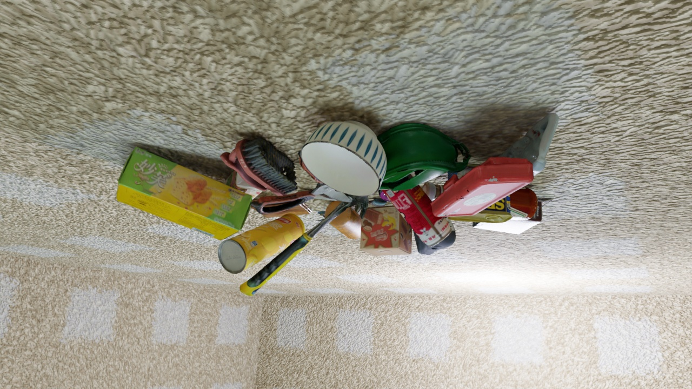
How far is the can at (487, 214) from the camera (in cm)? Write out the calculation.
Opposite edges: (448, 217), (512, 217)
Real size across the line of sight ≈ 10.4 cm
Apparent size = 512 − 448 = 64 px
Focal length ≈ 500 px
Depth = focal length × real size ÷ apparent size = 500 × 10.4 ÷ 64 = 81.2 cm
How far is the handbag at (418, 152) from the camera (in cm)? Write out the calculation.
Opposite edges: (386, 156), (470, 156)
Real size across the line of sight ≈ 12.2 cm
Apparent size = 470 − 386 = 84 px
Depth = focal length × real size ÷ apparent size = 500 × 12.2 ÷ 84 = 72.6 cm
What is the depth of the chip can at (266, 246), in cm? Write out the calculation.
Opposite edges: (220, 262), (302, 221)
Real size across the line of sight ≈ 19.0 cm
Apparent size = √((302 − 220)² + (262 − 221)²) = 92 px
Depth = focal length × real size ÷ apparent size = 500 × 19.0 ÷ 92 = 103.3 cm
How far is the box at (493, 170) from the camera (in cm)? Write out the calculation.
Opposite edges: (433, 214), (553, 136)
Real size across the line of sight ≈ 19.5 cm
Apparent size = √((553 − 433)² + (214 − 136)²) = 143 px
Depth = focal length × real size ÷ apparent size = 500 × 19.5 ÷ 143 = 68.2 cm
